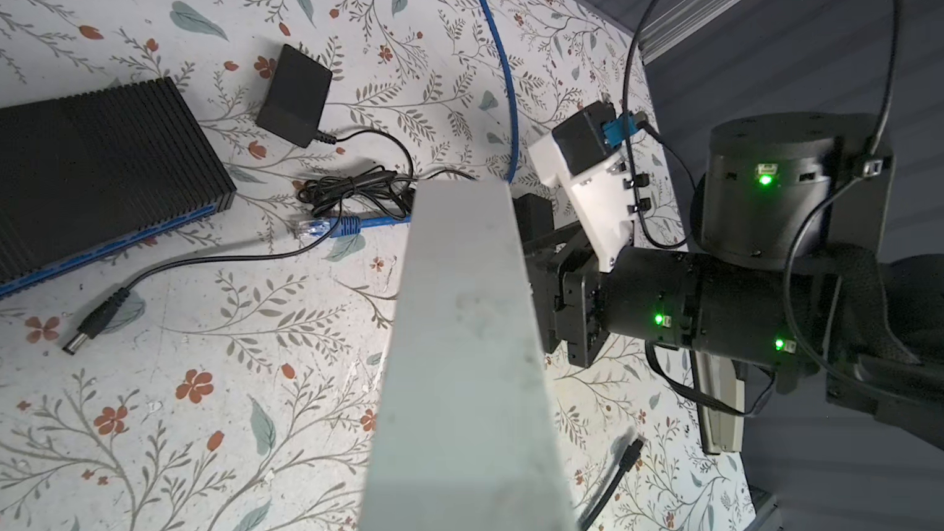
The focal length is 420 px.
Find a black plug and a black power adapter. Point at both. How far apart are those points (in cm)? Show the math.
Black plug: pixel (94, 323), depth ≈ 20.0 cm
Black power adapter: pixel (292, 109), depth ≈ 26.5 cm
Offset in the image plane ≈ 13.9 cm
Depth offset = 26.5 − 20.0 = 6.5 cm
Straight-line distance = √(offset in the image plane² + depth offset²) = √(13.9² + 6.5²) = 15.3 cm
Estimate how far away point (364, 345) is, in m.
0.287
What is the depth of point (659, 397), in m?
0.493
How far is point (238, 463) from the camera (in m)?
0.227
